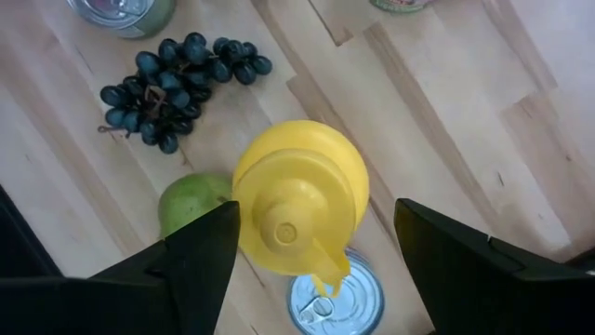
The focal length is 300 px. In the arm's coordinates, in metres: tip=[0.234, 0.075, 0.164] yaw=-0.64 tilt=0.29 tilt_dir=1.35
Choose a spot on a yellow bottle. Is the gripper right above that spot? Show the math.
Yellow bottle: at (299, 194)
Going straight down, the gripper lands at: (325, 217)
Offset right in the picture ≈ -0.009 m
Offset up in the picture ≈ 0.008 m
Picture right, in the arm's axes = (cos(yaw), sin(yaw)) = (cos(-0.64), sin(-0.64)) = (0.802, -0.597)
Picture up, in the arm's axes = (-sin(yaw), cos(yaw)) = (0.597, 0.802)
Move = offset right · picture right + offset up · picture up = -0.009 · (0.802, -0.597) + 0.008 · (0.597, 0.802) = (-0.002, 0.012) m
New position = tip + move = (0.234, 0.075) + (-0.002, 0.012) = (0.232, 0.087) m
Length of the move = √((-0.002)² + 0.012²) = 0.012 m
Lined up (within 0.02 m)? 0.012 < 0.02, so yes
